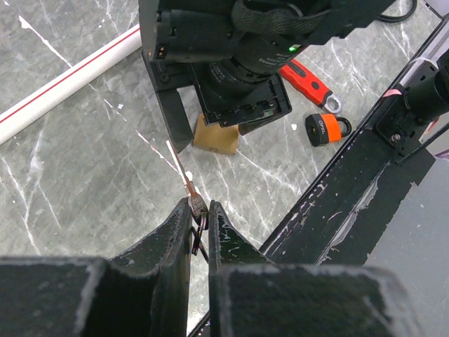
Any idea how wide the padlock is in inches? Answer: 1.6
